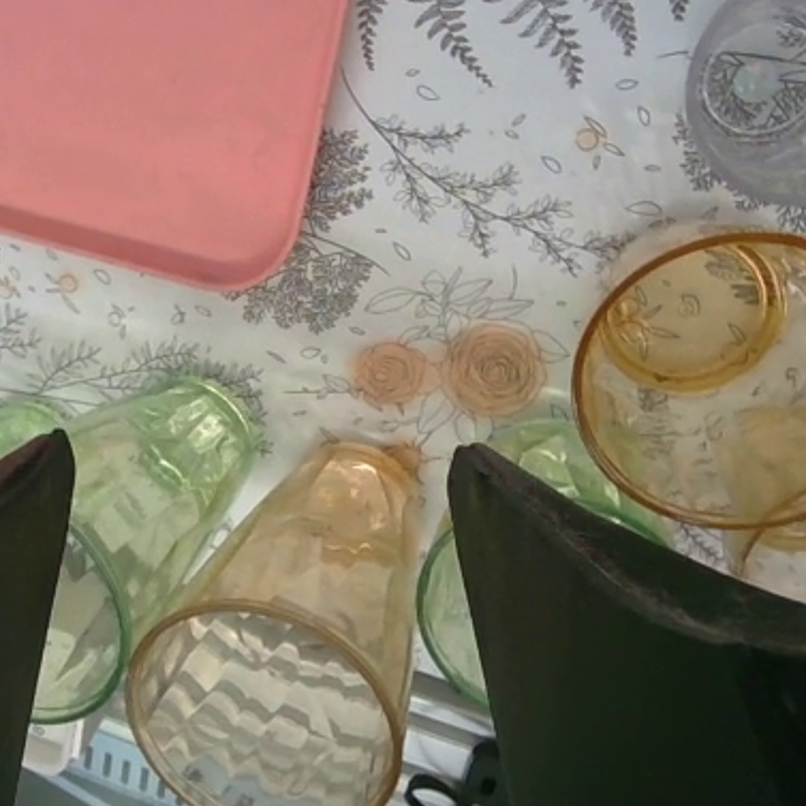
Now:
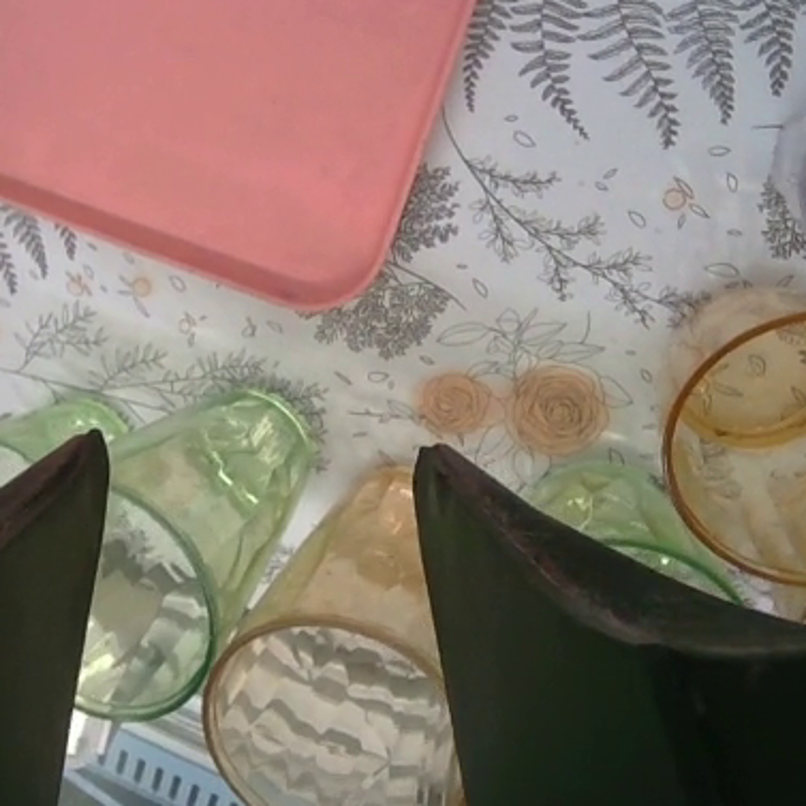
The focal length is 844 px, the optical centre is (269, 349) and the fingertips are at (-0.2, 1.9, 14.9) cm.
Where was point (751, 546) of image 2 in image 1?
[688, 492]
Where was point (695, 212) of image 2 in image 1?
[610, 151]
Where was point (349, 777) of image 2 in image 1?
[297, 757]
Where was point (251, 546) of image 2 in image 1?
[189, 534]
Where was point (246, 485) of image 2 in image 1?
[183, 474]
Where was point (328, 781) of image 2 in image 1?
[275, 763]
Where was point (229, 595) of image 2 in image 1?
[161, 583]
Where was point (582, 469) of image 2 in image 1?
[523, 428]
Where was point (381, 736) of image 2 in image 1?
[329, 713]
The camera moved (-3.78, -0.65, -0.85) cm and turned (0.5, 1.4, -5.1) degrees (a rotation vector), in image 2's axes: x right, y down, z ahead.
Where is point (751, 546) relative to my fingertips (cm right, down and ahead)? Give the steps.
Match in image 1: (688, 492)
Lens distortion: small
With the camera's turn undone = (688, 492) rotated by (-0.5, -1.4, 5.1) degrees = (649, 533)
Parallax in x = 649 - 751 = -102 px
Pixels from centre = 649 - 269 = 380 px
Depth = (focal length × move right - pixels from centre × move ahead) / parallax = (844 × (-3.78) - 380 × (-0.85)) / (-102) = (-3190.32 - (-323)) / (-102) = -2867.32 / (-102) = 28.1 cm
Right of the camera ≈ 16.2 cm
Down from the camera ≈ 6.6 cm
Offset = (right, down, depth) - fingertips = (16.2, 6.6, 28.1) - (-0.2, 1.9, 14.9) = (16.4, 4.7, 13.2) cm
Is that point where the fingertips would close? no
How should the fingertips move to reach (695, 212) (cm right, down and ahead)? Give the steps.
Match in image 1: (610, 151)
Lens distortion: small
With the camera's turn undone = (610, 151) rotated by (-0.5, -1.4, 5.1) degrees = (601, 190)
Parallax in x = 601 - 695 = -94 px
Pixels from centre = 601 - 269 = 332 px
Depth = (focal length × move right - pixels from centre × move ahead) / parallax = (844 × (-3.78) - 332 × (-0.85)) / (-94) = (-3190.32 - (-282.2)) / (-94) = -2908.12 / (-94) = 30.9 cm
Right of the camera ≈ 15.7 cm
Down from the camera ≈ -5.1 cm
Offset = (right, down, depth) - fingertips = (15.7, -5.1, 30.9) - (-0.2, 1.9, 14.9) = (15.9, -7.0, 16.0) cm
Is that point where the fingertips would close? no
